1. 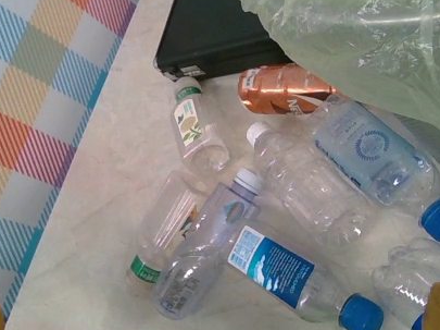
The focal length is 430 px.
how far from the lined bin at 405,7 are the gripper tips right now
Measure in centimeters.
It's 9.9 cm.
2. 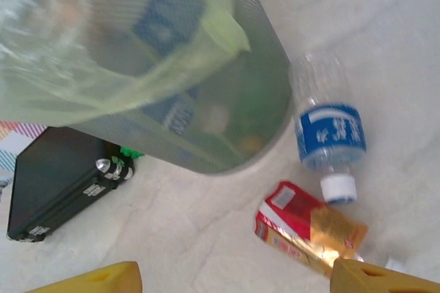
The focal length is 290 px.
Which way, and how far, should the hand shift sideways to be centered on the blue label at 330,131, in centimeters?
Estimate: 8.9 cm right.
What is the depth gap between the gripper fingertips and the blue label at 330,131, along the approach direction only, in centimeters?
18.3 cm along the approach axis.
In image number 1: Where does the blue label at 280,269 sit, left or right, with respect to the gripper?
Right, no doubt.
